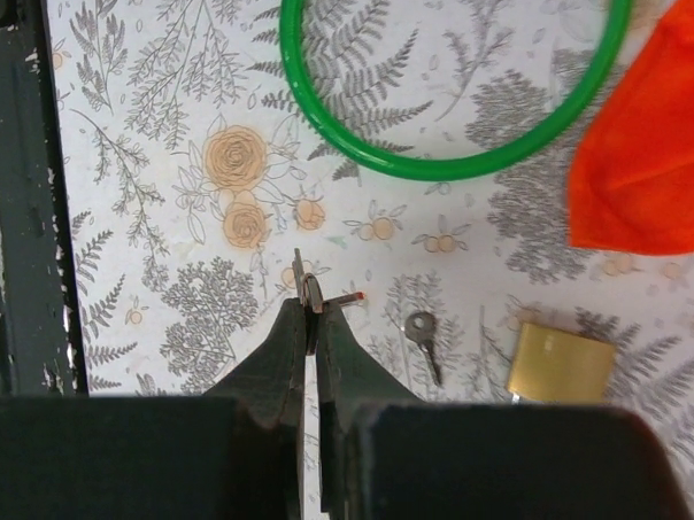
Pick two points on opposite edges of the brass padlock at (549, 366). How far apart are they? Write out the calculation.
Physical size ≈ 4.8 cm
Edges: (514, 357), (607, 381)
Size in pixels = √((607 - 514)² + (381 - 357)²) = 96 px
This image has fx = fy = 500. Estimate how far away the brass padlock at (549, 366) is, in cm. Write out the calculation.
Distance from the camera = focal length · physical size / size in pixels = 500 · 4.8 / 96 = 25.0 cm
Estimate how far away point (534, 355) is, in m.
0.260
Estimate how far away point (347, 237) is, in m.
0.291
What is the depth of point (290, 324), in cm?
12.0
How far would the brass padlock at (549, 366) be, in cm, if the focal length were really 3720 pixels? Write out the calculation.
Distance from the camera = focal length · physical size / size in pixels = 3720 · 4.8 / 96 = 186.0 cm
